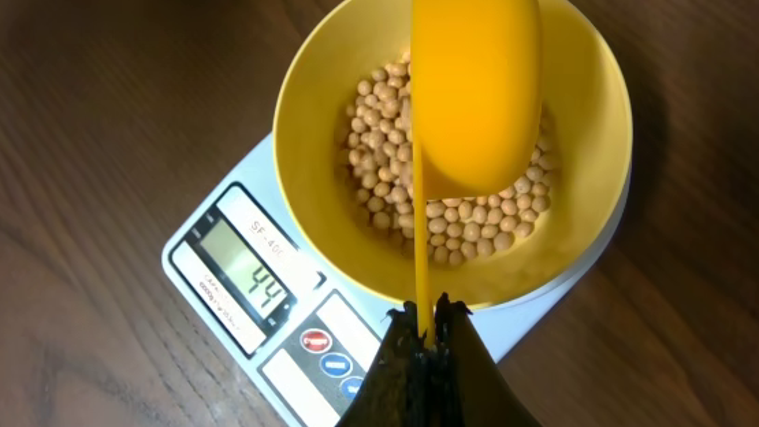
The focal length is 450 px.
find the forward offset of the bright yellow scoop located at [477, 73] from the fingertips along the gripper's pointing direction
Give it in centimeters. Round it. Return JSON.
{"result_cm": 3}
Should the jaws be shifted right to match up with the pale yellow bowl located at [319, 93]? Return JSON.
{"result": false}
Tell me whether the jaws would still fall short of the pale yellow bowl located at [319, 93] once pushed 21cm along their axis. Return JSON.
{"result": false}
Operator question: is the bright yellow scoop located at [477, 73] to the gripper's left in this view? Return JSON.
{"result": false}
